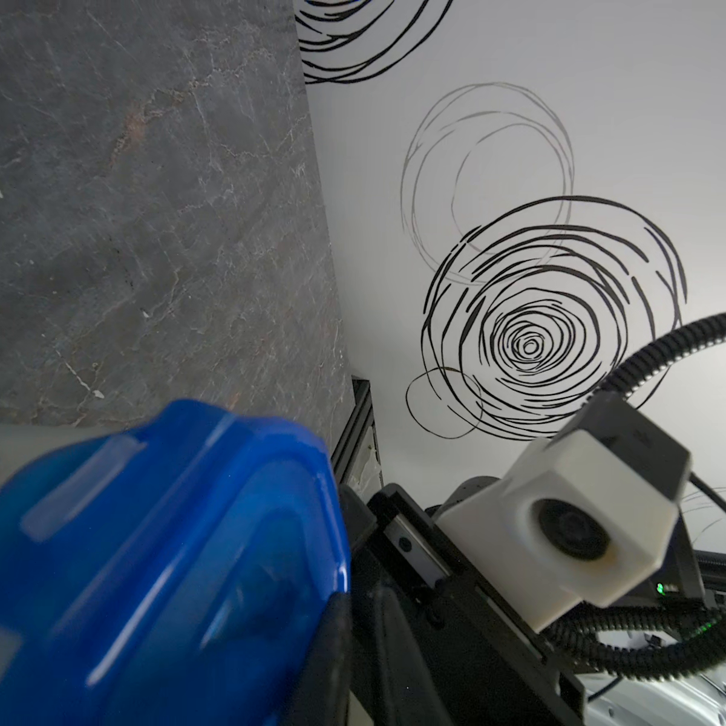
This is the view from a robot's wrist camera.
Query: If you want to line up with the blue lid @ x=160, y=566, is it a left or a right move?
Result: Left.
